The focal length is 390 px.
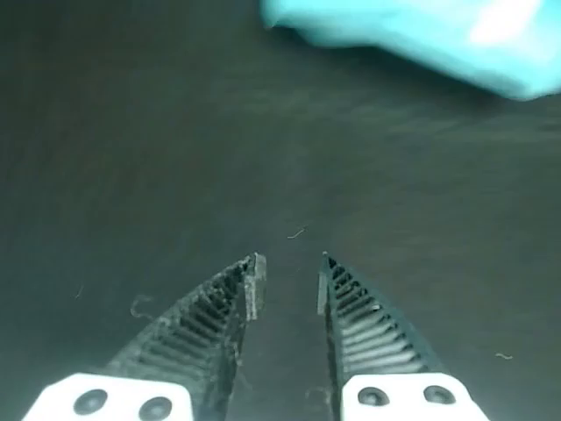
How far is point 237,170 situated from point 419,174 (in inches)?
4.53

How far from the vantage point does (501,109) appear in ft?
0.809

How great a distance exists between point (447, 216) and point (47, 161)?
25.2 cm

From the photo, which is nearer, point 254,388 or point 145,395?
point 145,395

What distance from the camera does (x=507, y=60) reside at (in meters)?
0.231

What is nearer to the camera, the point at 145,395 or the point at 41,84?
the point at 145,395

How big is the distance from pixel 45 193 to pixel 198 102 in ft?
0.364

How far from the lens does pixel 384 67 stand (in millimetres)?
238

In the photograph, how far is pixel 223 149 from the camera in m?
0.243

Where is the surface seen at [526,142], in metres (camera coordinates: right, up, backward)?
(0.150, 0.043, -0.251)

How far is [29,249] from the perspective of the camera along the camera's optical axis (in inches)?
9.94

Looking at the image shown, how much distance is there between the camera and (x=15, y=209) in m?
0.247

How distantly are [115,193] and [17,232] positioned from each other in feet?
0.222

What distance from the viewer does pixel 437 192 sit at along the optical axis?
0.254 metres

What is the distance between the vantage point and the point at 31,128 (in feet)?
0.776

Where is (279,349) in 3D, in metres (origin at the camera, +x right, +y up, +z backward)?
(-0.007, -0.095, -0.273)

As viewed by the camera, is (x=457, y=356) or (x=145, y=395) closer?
(x=145, y=395)

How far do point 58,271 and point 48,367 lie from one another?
0.071 meters

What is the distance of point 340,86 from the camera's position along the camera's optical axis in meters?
0.239

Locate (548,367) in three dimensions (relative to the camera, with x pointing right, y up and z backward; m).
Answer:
(0.186, -0.113, -0.284)

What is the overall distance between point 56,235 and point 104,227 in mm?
31
